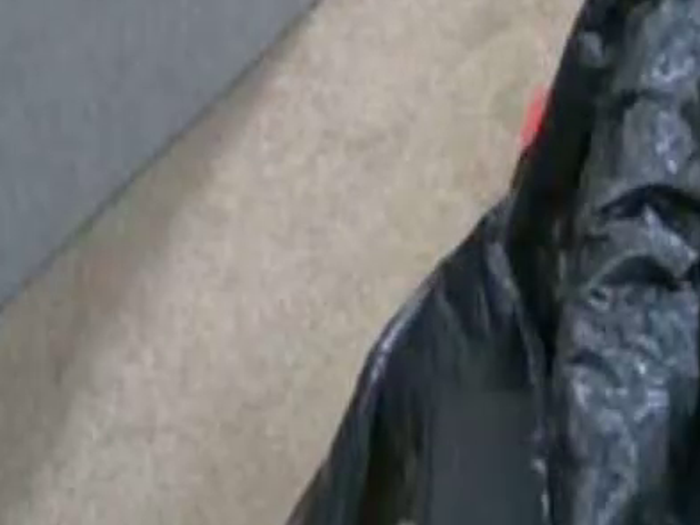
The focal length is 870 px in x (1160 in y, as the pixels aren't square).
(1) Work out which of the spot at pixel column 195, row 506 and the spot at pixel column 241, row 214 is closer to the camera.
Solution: the spot at pixel column 195, row 506
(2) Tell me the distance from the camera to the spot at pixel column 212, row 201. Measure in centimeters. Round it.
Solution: 61 cm
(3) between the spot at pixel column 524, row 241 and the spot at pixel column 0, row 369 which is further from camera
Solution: the spot at pixel column 0, row 369
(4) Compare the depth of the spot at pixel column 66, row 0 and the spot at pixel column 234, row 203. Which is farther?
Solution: the spot at pixel column 234, row 203
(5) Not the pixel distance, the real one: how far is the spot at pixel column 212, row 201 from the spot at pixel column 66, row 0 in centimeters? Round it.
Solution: 15 cm
